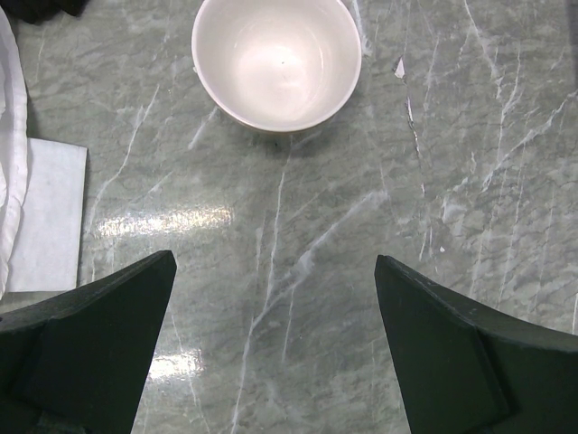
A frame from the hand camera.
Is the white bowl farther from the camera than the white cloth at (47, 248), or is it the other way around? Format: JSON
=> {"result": "white bowl"}
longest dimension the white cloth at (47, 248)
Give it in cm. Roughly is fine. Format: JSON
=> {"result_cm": 11}
